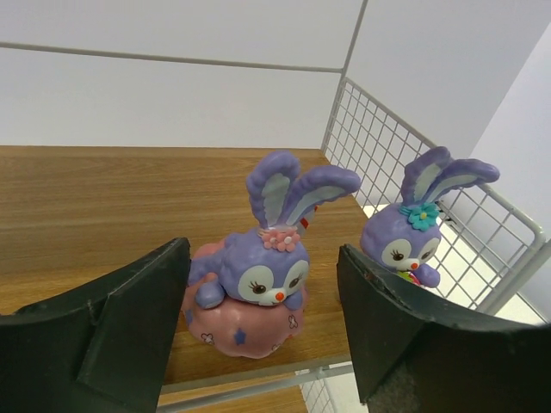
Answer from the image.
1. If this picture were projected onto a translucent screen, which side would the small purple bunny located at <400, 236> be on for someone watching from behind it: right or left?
left
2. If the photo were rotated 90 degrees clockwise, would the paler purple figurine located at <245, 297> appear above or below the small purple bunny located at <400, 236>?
above
